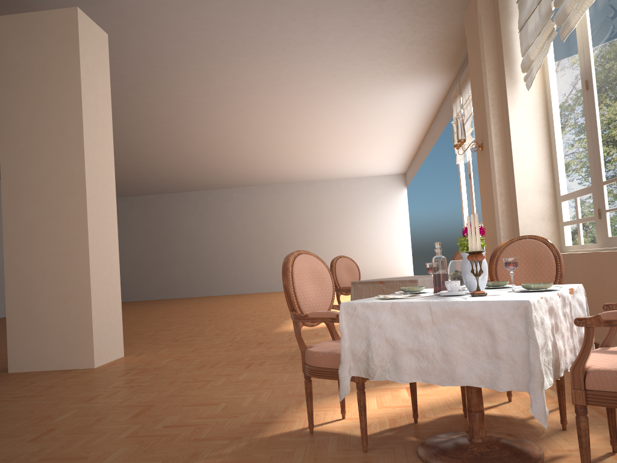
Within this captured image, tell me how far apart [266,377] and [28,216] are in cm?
303

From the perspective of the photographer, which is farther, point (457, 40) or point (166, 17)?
point (457, 40)

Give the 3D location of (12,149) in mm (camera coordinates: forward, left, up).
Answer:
(5390, 2987, 895)

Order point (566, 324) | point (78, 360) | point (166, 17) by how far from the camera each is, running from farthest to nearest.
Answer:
point (166, 17)
point (78, 360)
point (566, 324)

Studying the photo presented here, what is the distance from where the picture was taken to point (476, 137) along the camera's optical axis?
18.6ft

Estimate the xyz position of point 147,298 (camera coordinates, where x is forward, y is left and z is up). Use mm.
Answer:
(20255, 6110, -2300)

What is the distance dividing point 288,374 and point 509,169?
112 inches

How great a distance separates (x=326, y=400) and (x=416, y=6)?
17.5 ft

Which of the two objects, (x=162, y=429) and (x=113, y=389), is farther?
(x=113, y=389)

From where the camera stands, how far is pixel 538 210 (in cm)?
493

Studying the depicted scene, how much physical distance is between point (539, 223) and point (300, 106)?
6547mm

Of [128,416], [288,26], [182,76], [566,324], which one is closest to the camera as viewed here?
[566,324]

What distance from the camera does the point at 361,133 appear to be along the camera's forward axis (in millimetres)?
13094

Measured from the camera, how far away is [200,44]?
24.2 feet

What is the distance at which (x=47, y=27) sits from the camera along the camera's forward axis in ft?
17.8

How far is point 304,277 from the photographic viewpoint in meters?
2.81

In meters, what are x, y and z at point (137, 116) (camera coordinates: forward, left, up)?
(10.46, 3.36, 2.38)

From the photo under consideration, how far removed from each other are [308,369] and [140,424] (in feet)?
3.88

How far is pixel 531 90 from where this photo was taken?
16.4 ft

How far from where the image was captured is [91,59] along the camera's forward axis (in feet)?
18.4

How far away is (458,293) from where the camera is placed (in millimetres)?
2136

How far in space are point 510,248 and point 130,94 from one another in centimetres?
787

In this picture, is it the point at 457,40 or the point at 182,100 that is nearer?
the point at 457,40
